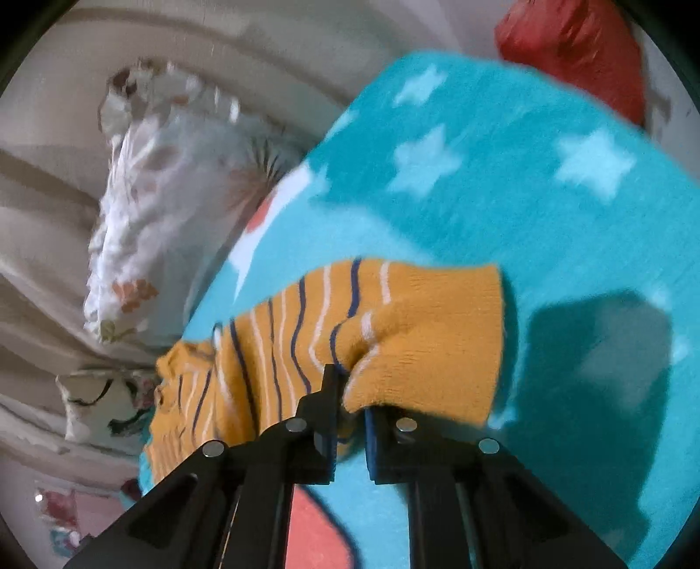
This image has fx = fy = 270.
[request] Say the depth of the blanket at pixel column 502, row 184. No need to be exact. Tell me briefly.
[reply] Around 10 centimeters.
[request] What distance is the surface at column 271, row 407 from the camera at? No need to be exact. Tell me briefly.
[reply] Somewhere near 16 centimeters.
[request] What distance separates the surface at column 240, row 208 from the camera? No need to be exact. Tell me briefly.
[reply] Its depth is about 29 centimeters.
